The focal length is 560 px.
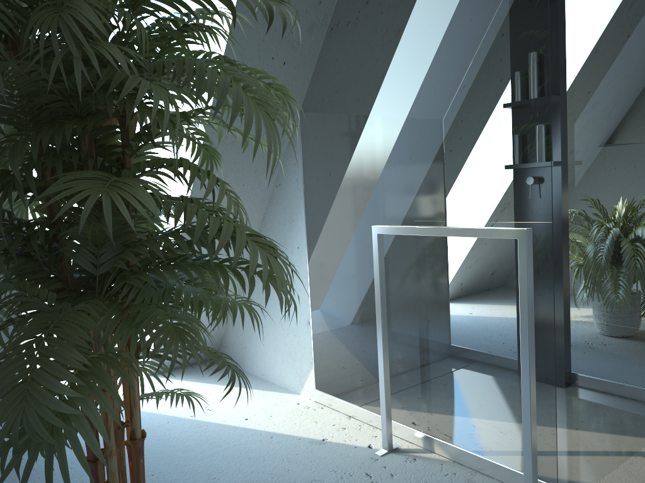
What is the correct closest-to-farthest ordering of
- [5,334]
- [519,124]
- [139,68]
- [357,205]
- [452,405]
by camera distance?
[139,68] → [5,334] → [519,124] → [452,405] → [357,205]

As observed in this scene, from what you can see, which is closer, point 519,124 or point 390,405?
point 519,124

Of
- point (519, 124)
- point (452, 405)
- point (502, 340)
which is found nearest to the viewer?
point (519, 124)

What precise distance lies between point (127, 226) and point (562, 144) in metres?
2.17

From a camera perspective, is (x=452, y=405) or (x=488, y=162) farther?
(x=452, y=405)

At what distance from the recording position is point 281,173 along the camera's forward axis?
271 cm

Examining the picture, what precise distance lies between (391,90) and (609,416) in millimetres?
1616

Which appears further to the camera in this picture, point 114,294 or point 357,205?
point 357,205

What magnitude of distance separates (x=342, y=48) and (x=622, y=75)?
121cm

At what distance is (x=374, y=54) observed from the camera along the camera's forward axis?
2.13 meters

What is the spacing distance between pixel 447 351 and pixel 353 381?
0.57 meters

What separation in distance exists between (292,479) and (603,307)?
1.60 m

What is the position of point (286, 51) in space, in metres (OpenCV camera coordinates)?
(-0.15, -0.79, 2.30)

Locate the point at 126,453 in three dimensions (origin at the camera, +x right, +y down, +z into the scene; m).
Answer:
(-0.78, 0.85, 2.23)

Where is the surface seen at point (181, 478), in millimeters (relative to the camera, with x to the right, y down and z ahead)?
(-504, 852, 2001)

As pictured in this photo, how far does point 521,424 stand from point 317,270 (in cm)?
111

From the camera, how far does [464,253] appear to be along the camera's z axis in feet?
6.21

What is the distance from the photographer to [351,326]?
2.40 meters

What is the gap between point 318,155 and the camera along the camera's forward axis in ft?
8.09

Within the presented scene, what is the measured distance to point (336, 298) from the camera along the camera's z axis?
2.46 m

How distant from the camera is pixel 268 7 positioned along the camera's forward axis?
1.18 meters

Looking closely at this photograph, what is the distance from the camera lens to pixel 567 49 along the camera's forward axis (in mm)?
2564

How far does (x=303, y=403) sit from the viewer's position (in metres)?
2.65
